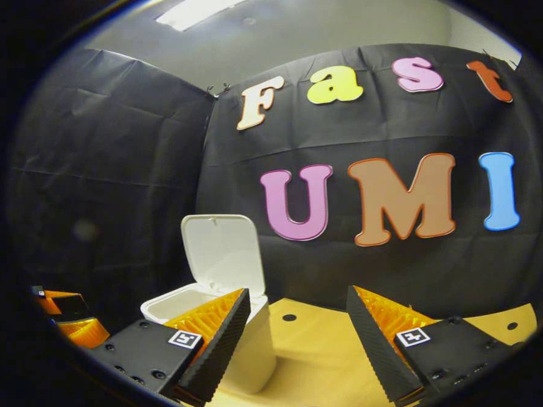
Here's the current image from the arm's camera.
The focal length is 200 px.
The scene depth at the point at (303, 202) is 72.4 cm.
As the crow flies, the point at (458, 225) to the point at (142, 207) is 138.6 cm.
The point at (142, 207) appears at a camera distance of 95.8 cm.
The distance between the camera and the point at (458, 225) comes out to 38.1 cm.
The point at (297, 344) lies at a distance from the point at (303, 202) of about 54.3 cm.
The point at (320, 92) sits 73.9 cm from the camera.
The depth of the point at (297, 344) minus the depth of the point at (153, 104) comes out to -52.8 cm.
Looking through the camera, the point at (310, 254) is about 69.4 cm away.
